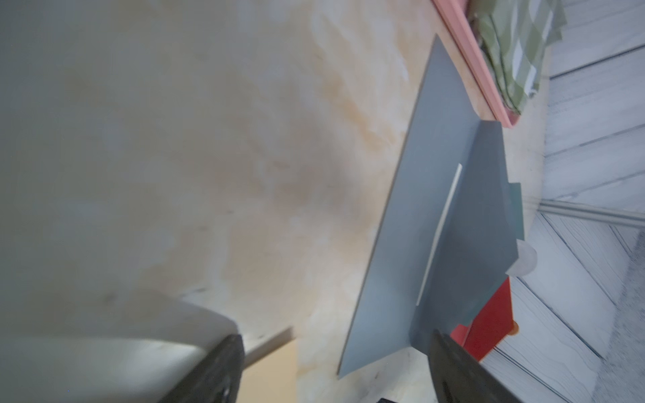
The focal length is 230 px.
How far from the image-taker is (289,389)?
0.120m

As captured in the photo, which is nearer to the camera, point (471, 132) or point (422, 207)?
point (422, 207)

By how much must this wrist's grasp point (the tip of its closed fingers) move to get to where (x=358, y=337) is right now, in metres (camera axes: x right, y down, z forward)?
(0.019, 0.028, 0.059)

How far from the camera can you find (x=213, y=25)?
0.213ft

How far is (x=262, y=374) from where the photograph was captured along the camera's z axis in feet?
0.346

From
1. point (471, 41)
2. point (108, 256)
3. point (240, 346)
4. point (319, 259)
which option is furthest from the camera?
point (471, 41)

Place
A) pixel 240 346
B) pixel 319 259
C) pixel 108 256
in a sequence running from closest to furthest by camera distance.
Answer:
pixel 108 256 → pixel 240 346 → pixel 319 259

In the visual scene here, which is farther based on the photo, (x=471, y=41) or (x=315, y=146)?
(x=471, y=41)

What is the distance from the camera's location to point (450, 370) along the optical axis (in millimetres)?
76

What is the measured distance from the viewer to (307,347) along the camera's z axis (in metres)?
0.123

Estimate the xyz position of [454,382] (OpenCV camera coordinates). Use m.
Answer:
(0.041, 0.052, 0.074)

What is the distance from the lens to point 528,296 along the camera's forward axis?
25.65 inches

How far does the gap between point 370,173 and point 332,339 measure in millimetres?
94

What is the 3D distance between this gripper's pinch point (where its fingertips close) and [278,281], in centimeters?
3.2

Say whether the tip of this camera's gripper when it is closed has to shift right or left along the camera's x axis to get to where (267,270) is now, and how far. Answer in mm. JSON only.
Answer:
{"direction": "left", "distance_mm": 27}

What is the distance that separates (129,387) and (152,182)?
6.1cm

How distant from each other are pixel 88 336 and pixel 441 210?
213 mm

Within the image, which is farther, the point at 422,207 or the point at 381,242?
the point at 422,207

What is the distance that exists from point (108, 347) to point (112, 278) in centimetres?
2.0

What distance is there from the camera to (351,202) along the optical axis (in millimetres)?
120

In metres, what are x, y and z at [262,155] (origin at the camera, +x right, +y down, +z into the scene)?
(-0.025, -0.020, 0.083)

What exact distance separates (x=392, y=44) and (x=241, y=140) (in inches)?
3.56

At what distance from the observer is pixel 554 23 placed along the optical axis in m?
0.215

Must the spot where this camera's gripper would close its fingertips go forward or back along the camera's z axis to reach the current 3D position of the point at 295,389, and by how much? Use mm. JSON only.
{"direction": "forward", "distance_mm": 29}

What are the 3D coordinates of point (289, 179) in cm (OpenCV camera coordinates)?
(-1.7, -1.3, 9.2)

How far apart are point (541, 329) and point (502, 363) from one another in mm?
137

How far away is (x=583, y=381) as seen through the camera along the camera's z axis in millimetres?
548
